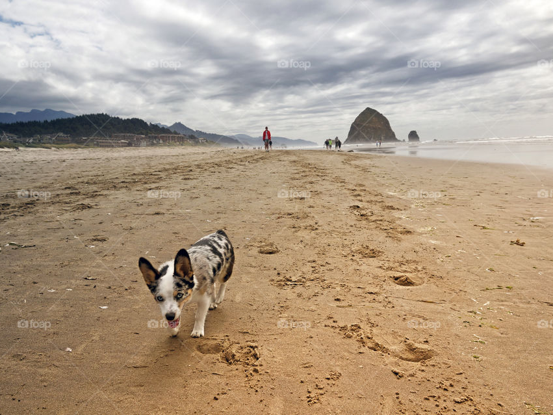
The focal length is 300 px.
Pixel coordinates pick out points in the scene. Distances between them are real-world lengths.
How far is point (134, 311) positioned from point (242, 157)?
76.3 ft

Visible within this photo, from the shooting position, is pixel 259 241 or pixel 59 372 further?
pixel 259 241

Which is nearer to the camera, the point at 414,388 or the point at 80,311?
the point at 414,388

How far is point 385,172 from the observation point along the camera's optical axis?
17.6m

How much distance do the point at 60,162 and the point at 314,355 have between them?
23919 mm

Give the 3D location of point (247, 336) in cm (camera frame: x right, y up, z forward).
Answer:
(-34, -155, 357)

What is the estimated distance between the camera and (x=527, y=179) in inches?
530

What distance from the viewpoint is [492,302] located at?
13.3ft

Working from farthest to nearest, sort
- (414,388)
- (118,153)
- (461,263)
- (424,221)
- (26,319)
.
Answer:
1. (118,153)
2. (424,221)
3. (461,263)
4. (26,319)
5. (414,388)

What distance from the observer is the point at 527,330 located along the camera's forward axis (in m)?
3.44

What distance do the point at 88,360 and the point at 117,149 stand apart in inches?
1868

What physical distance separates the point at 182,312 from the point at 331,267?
2.56m

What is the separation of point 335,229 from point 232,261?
348 cm

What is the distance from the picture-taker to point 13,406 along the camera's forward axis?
8.60 ft

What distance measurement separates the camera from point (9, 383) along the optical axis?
286 centimetres

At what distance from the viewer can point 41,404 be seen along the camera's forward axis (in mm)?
2651

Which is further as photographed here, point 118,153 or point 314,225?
point 118,153

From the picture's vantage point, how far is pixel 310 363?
3.06 m

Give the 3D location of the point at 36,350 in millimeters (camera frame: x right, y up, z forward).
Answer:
(-2616, -1565, 3286)

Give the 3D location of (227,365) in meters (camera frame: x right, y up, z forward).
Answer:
(-0.51, -1.65, 3.11)

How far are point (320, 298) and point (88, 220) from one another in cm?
659

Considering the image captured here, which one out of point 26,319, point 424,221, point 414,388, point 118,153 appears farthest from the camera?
point 118,153

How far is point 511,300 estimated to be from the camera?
406 centimetres
